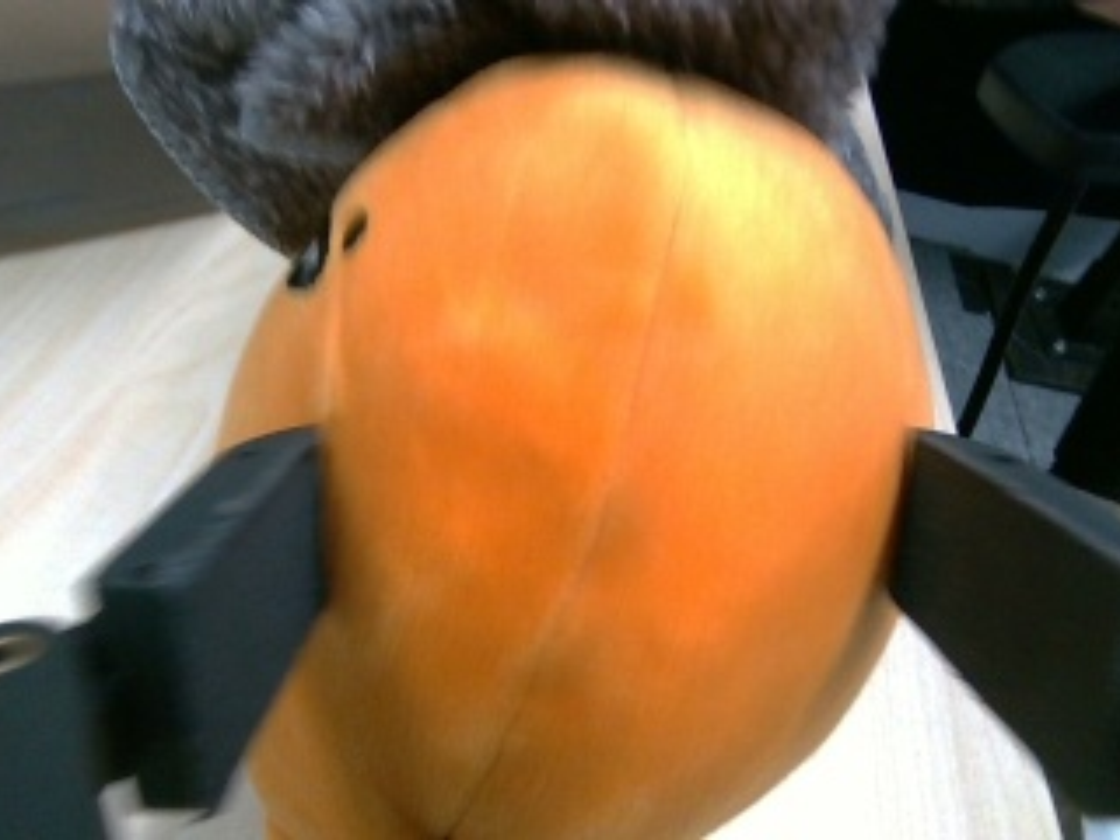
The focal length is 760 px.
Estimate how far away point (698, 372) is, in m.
0.08
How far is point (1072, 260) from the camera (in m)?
1.31
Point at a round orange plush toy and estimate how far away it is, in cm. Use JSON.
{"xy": [589, 351], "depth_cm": 7.7}
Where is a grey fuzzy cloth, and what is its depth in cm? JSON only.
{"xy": [271, 82], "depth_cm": 11.6}
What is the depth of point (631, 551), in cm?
7.7
